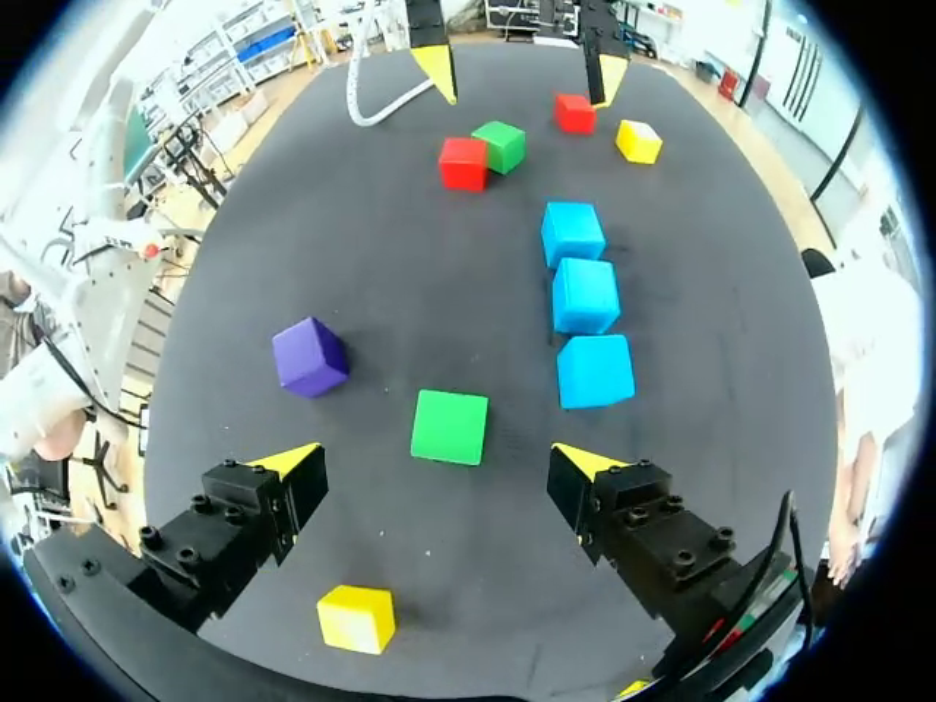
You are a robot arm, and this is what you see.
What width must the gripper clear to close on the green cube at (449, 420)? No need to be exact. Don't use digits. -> One inch.
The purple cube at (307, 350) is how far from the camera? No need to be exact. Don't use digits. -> Six inches.
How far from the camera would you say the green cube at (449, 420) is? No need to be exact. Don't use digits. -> Five inches.
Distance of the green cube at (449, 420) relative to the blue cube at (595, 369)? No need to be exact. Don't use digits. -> Three inches.
